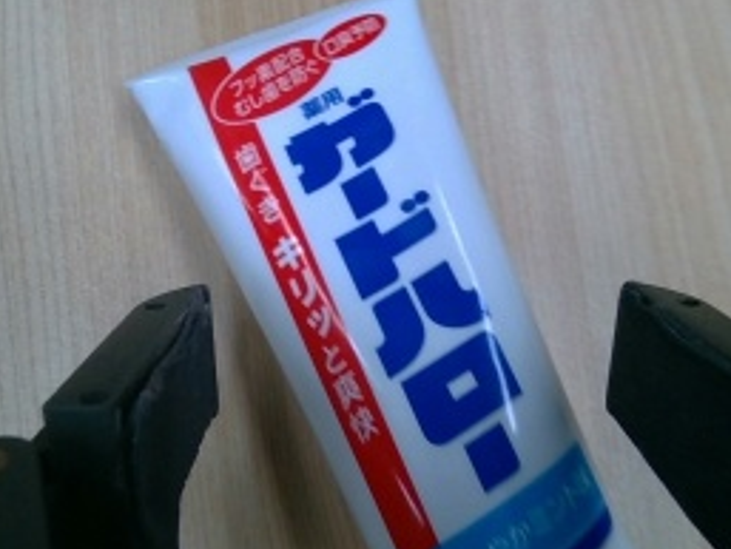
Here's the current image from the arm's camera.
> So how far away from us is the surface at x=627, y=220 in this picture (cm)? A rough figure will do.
14cm
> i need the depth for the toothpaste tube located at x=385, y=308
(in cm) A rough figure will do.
10cm
